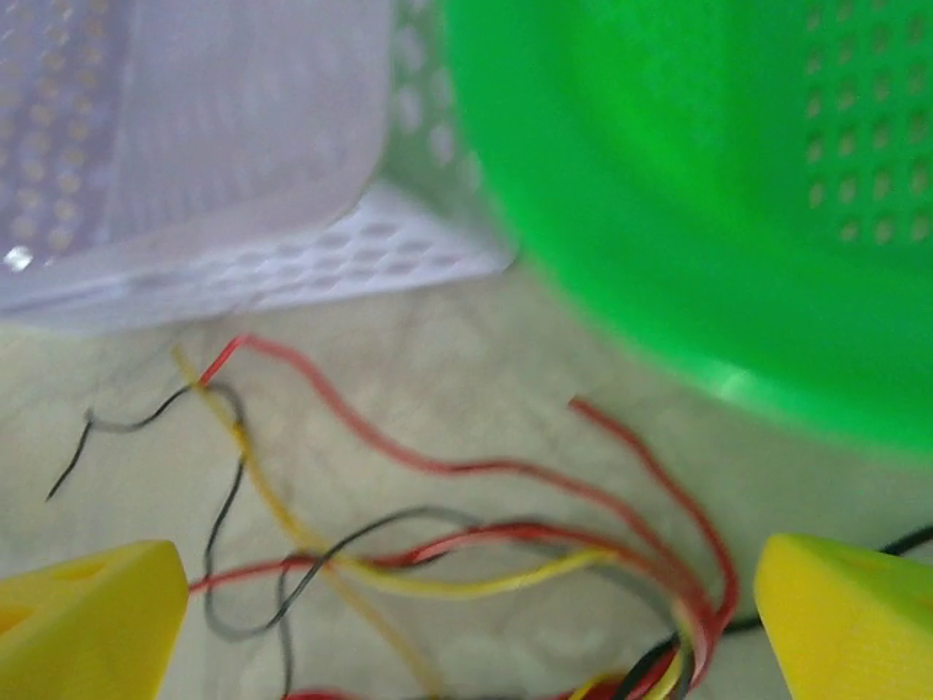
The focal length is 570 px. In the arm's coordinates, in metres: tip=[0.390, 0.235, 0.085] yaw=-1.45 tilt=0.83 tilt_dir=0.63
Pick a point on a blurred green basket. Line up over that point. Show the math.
Blurred green basket: at (656, 191)
Where the gripper would land: (590, 539)
Offset right in the picture ≈ 0.037 m
Offset up in the picture ≈ 0.046 m
Picture right, in the arm's axes = (cos(yaw), sin(yaw)) = (cos(-1.45), sin(-1.45)) = (0.121, -0.993)
Picture up, in the arm's axes = (-sin(yaw), cos(yaw)) = (0.993, 0.121)
Move = offset right × picture right + offset up × picture up = 0.037 × (0.121, -0.993) + 0.046 × (0.993, 0.121) = (0.050, -0.031) m
New position = tip + move = (0.390, 0.235) + (0.050, -0.031) = (0.440, 0.204) m
Length of the move = √(0.050² + (-0.031)²) = 0.059 m
Lined up already (within 0.02 m)? 0.059 ≥ 0.02, so no
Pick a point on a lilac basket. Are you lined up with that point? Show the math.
Lilac basket: at (220, 146)
Where the gripper would land: (590, 539)
Offset right in the picture ≈ -0.161 m
Offset up in the picture ≈ 0.168 m
Picture right, in the arm's axes = (cos(yaw), sin(yaw)) = (cos(-1.45), sin(-1.45)) = (0.121, -0.993)
Picture up, in the arm's axes = (-sin(yaw), cos(yaw)) = (0.993, 0.121)
Move = offset right × picture right + offset up × picture up = -0.161 × (0.121, -0.993) + 0.168 × (0.993, 0.121) = (0.147, 0.180) m
New position = tip + move = (0.390, 0.235) + (0.147, 0.180) = (0.537, 0.415) m
Length of the move = √(0.147² + 0.180²) = 0.232 m
Lined up (within 0.02 m)? 0.232 ≥ 0.02, so no
